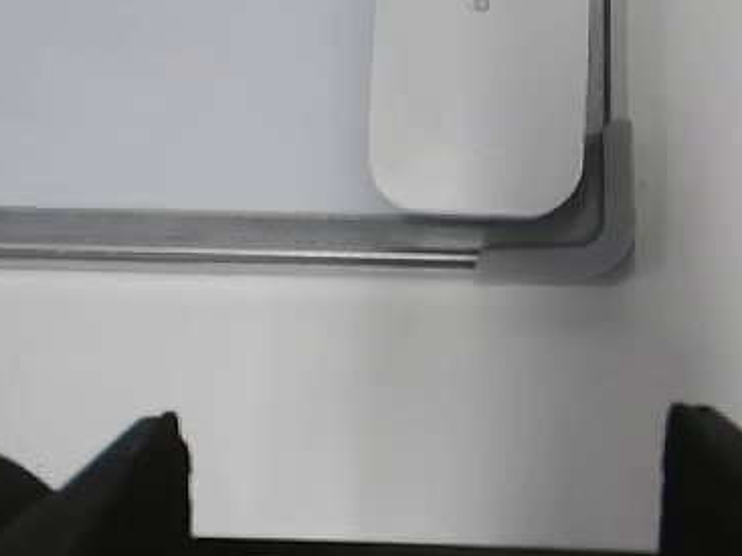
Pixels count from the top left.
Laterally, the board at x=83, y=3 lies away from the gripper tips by 10 centimeters left.
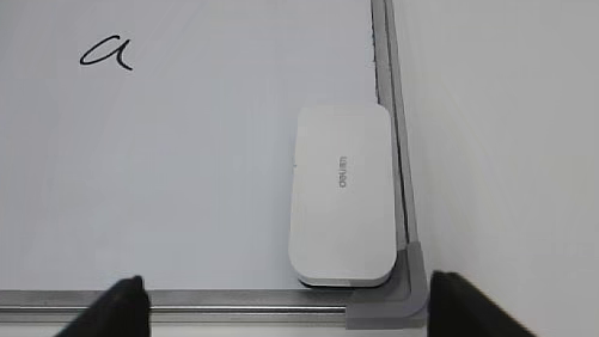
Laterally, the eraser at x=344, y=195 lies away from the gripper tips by 4 centimeters right.
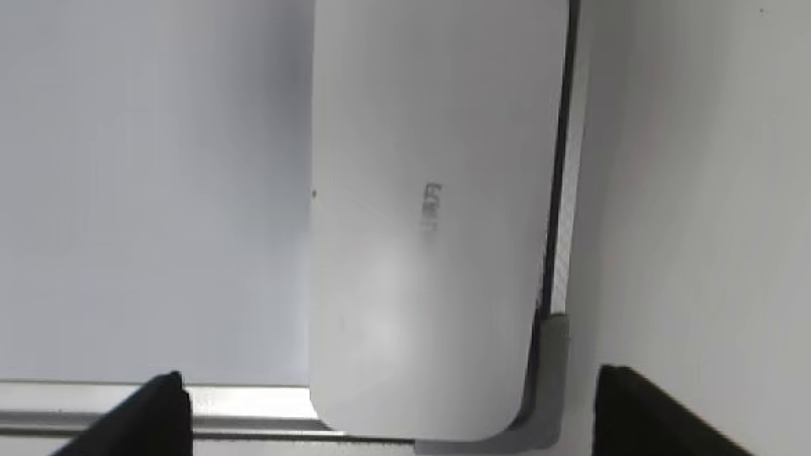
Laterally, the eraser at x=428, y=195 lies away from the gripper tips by 1 centimeter right.
